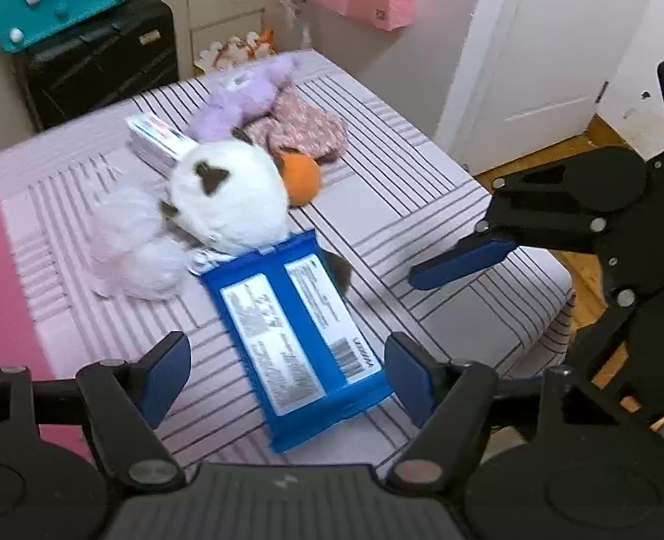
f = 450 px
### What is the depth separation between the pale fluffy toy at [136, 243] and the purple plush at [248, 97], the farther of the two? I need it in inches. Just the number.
3.7

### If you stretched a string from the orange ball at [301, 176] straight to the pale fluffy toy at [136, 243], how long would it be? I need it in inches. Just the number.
5.3

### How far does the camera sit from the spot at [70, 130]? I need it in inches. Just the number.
14.6

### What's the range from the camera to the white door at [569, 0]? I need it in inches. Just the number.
35.8

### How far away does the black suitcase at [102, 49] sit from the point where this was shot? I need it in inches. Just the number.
29.2

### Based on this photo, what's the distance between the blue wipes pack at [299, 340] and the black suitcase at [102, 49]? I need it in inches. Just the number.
31.5

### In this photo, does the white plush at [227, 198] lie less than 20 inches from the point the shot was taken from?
Yes.

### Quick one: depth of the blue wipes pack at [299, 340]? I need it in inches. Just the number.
10.7

